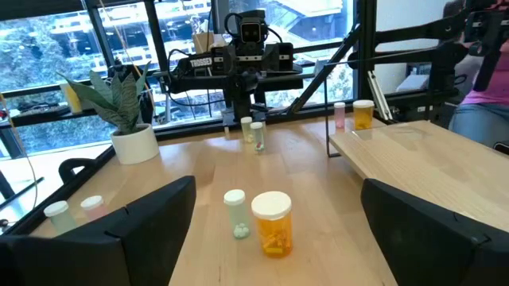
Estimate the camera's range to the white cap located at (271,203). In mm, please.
approx. 295 millimetres

